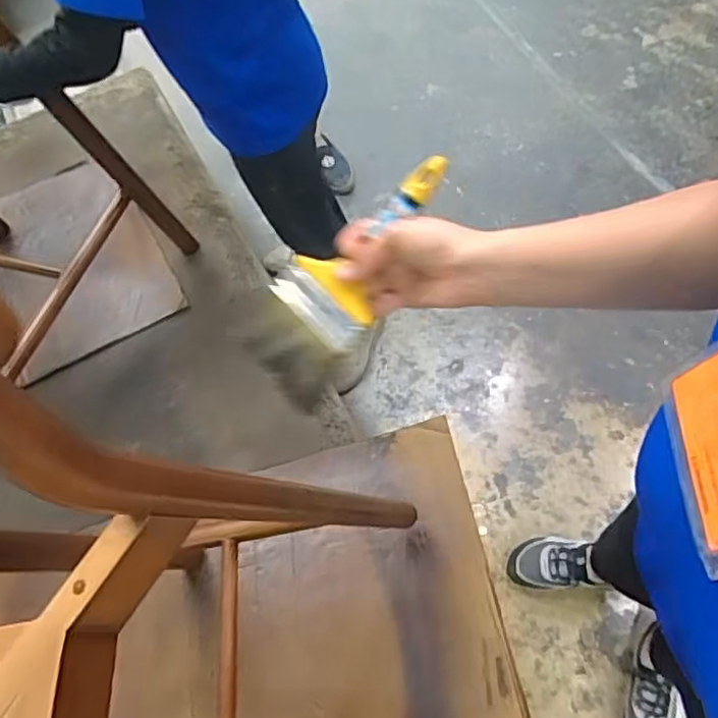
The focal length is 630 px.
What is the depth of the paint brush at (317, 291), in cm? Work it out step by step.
Edge pixels: (446, 157), (281, 387)
Physical size across the line of sight ≈ 24.3 cm
Size in pixels = sqrt((446 - 281)^2 + (387 - 157)^2) = 283 px
Distance from the camera = focal length * physical size / size in pixels = 630 * 24.3 / 283 = 54.1 cm
